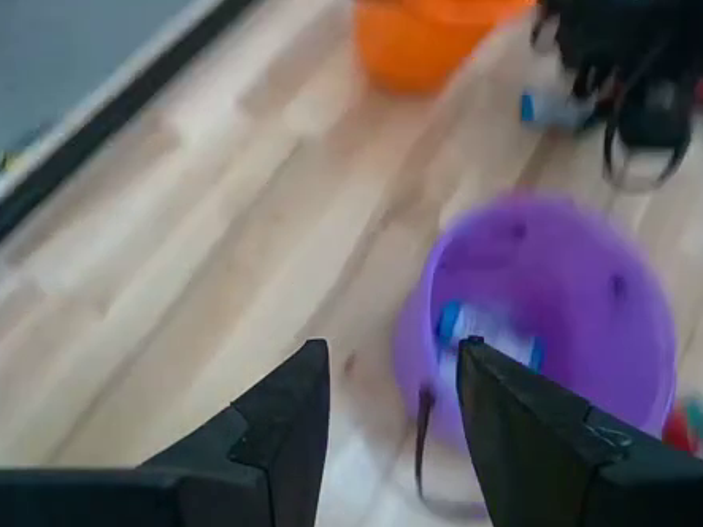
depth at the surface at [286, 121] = 48 centimetres
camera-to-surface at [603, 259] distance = 36 centimetres
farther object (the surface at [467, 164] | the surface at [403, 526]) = the surface at [467, 164]
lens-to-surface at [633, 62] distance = 39 centimetres
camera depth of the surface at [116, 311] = 40 centimetres
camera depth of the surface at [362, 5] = 44 centimetres
